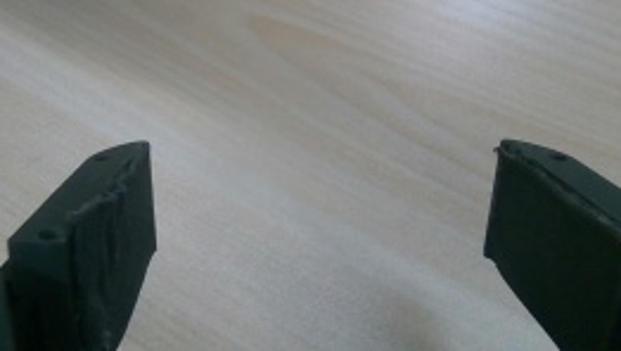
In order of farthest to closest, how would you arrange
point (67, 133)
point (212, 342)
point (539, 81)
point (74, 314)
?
point (539, 81)
point (67, 133)
point (212, 342)
point (74, 314)

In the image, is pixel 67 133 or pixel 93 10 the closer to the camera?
pixel 67 133

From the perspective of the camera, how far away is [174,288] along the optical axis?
0.135m

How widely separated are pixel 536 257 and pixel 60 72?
151 millimetres

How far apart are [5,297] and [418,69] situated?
14.4 cm

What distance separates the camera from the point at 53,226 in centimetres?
6.5

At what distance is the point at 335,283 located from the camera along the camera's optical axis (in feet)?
0.454

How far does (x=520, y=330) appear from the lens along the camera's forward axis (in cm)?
13.6

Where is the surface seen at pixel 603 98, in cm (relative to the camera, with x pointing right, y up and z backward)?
(9.5, 2.5, -17.3)

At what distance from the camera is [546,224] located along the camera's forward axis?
3.30 inches

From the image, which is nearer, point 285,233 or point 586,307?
point 586,307

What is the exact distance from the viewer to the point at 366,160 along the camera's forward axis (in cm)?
15.7

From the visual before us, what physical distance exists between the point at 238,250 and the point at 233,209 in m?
0.012

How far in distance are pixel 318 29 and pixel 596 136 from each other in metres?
0.095

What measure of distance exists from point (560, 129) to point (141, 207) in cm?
13.4

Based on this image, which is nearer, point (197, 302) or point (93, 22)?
point (197, 302)

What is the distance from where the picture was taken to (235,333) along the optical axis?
0.131m

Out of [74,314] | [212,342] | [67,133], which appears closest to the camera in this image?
[74,314]

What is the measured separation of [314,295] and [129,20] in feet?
0.382

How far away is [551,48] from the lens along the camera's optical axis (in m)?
0.182

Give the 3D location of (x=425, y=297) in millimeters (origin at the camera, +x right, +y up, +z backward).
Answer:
(29, -31, -138)

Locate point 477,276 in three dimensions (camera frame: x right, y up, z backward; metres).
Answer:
(0.044, -0.026, -0.142)

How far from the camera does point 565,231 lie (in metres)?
0.080
